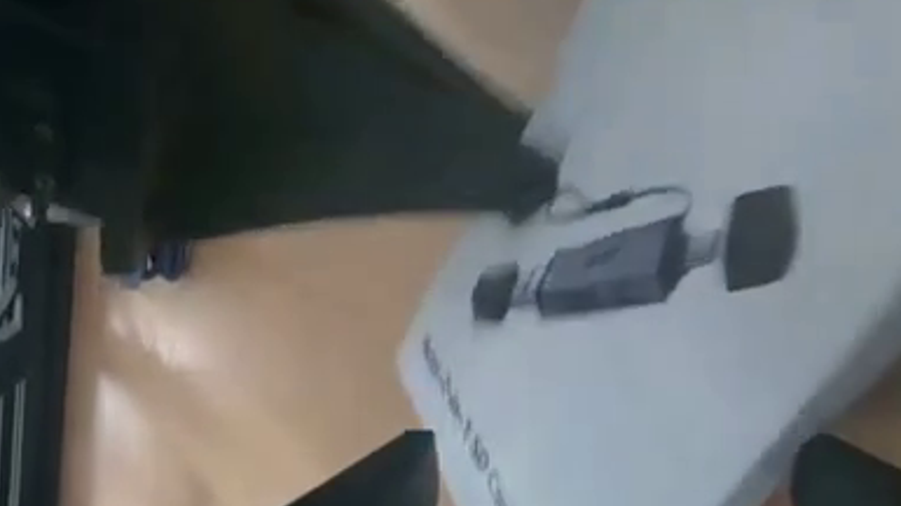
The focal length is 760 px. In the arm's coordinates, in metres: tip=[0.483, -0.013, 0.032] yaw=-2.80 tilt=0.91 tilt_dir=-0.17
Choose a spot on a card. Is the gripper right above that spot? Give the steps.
Card: at (745, 329)
Spot straight below the gripper: (696, 471)
Offset right in the picture ≈ 0.008 m
Offset up in the picture ≈ 0.023 m
Picture right, in the arm's axes = (cos(yaw), sin(yaw)) = (cos(-2.80), sin(-2.80)) = (-0.942, -0.335)
Picture up, in the arm's axes = (-sin(yaw), cos(yaw)) = (0.335, -0.942)
Move = offset right · picture right + offset up · picture up = 0.008 · (-0.942, -0.335) + 0.023 · (0.335, -0.942) = (0.000, -0.024) m
Goal = tip + move = (0.483, -0.013) + (0.000, -0.024) = (0.483, -0.037) m
Length of the move = √(0.000² + (-0.024)²) = 0.024 m
Lined up (within 0.02 m)? 0.024 ≥ 0.02, so no
